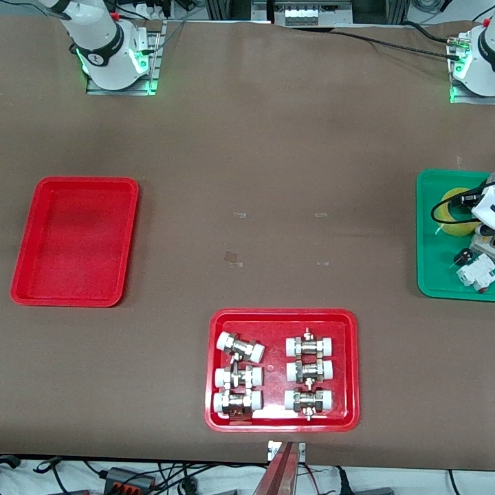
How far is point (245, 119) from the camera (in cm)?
124.0
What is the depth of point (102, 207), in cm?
115.1
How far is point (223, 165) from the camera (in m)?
1.19
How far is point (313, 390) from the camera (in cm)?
97.8
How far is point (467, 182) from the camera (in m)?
1.16
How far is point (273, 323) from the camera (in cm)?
105.5
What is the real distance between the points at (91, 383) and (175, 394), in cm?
19.1
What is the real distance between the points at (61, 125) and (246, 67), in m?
0.54
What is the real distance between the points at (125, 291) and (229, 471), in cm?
47.6
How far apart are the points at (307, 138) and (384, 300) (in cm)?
48.3
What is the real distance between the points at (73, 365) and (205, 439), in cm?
35.0
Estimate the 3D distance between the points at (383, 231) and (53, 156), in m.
0.90
